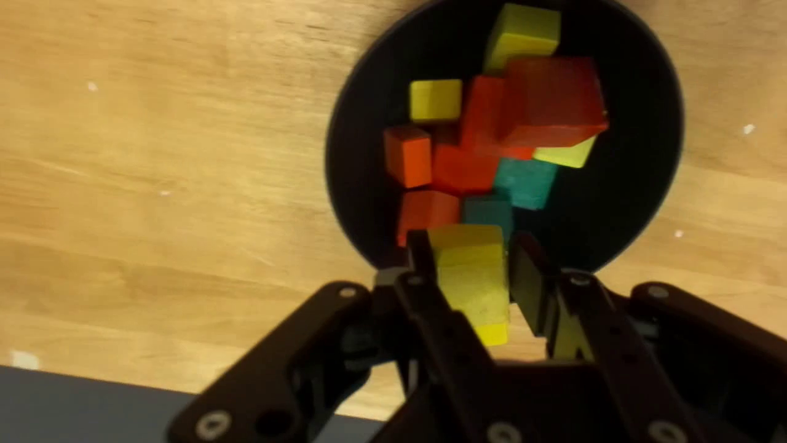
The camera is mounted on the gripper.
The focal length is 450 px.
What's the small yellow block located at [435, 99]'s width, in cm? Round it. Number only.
3

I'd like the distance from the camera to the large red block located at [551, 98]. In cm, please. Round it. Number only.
21

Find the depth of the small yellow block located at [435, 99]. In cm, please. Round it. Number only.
24

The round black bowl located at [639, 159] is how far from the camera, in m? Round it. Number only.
0.24

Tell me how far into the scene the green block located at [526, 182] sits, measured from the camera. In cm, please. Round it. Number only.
26

